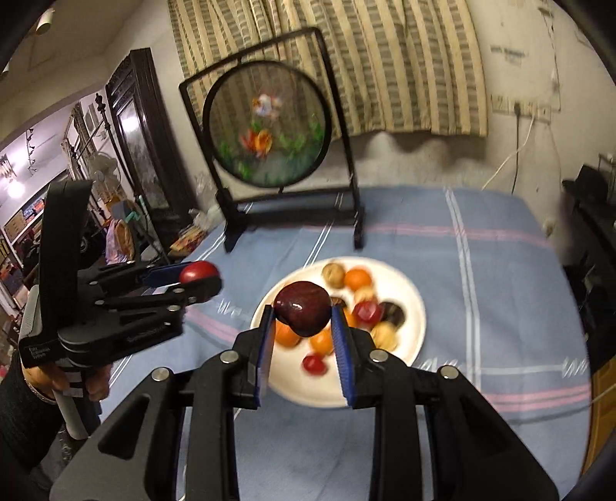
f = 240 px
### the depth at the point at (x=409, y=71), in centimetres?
roughly 64.7 cm

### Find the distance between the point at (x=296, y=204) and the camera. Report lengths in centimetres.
roughly 69.1 cm

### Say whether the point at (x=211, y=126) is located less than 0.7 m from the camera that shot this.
yes

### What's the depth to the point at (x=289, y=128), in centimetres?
roughly 43.0 cm

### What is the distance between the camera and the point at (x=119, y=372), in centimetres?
roughly 33.7 cm

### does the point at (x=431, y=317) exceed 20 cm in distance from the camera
yes

